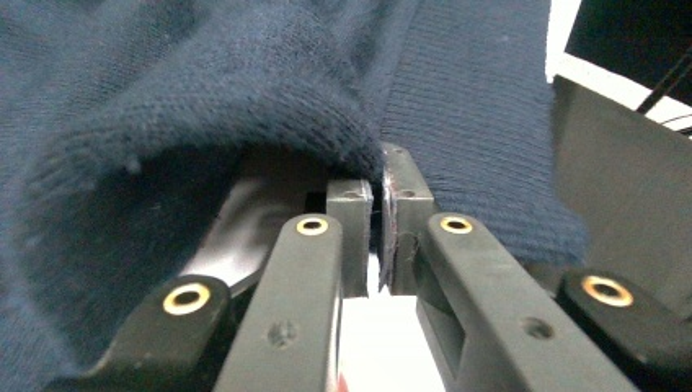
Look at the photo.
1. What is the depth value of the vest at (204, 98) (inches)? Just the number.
3.7
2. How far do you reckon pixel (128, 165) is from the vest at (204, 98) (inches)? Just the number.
1.2
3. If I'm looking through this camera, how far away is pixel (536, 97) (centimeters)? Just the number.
16.6
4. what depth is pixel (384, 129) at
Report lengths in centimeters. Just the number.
13.7
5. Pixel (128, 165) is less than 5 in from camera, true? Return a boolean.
True
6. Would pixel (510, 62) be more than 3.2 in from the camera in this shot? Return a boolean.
True
